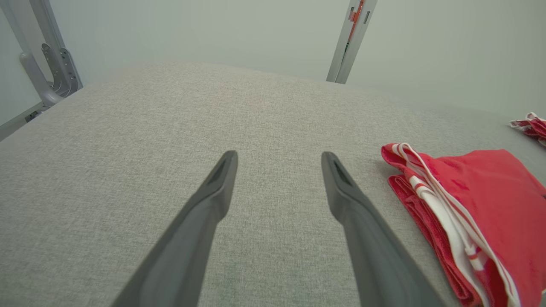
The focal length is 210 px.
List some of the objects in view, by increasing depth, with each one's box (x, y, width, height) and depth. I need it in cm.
grey metal bracket: [29, 0, 53, 96]; 74.6 cm
grey metal bracket: [42, 43, 28, 53]; 77.0 cm

